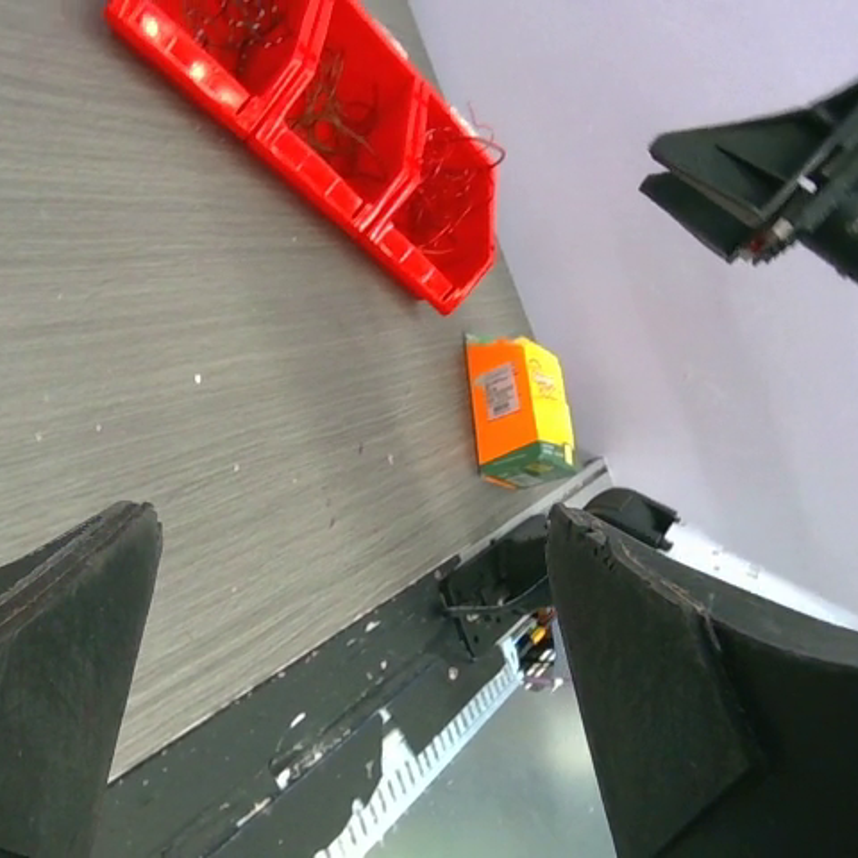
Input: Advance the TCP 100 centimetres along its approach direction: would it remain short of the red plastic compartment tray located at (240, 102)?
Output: no
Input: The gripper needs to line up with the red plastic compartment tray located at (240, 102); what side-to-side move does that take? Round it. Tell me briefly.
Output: Should be 8 centimetres to the left.
